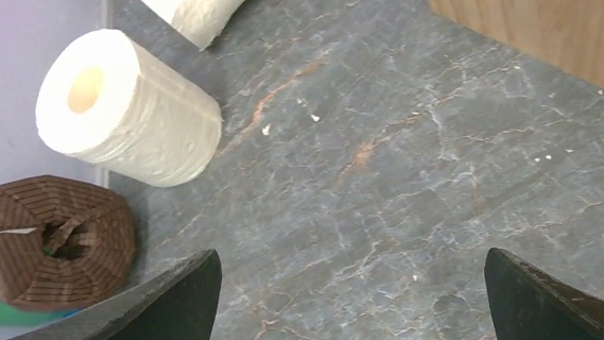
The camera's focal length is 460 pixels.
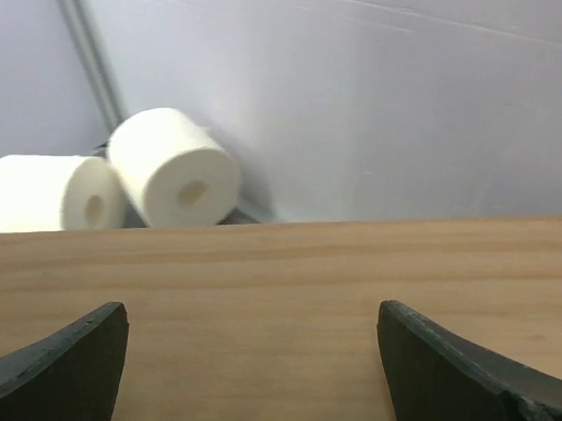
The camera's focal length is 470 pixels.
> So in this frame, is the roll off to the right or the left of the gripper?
left
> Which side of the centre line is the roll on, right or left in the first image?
left
